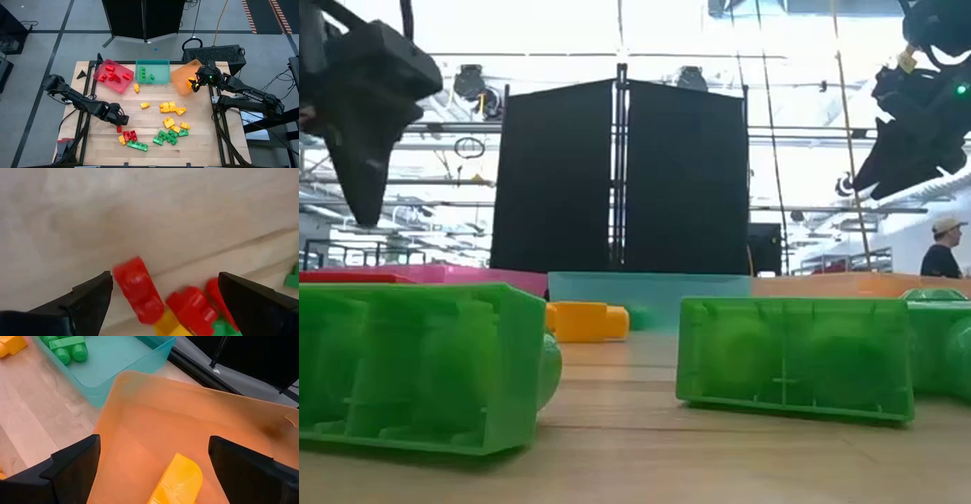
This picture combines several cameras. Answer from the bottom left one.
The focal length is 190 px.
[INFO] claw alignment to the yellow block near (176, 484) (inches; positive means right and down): [1, 3]
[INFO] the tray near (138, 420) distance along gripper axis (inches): 7
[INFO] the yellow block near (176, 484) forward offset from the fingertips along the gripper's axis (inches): 2
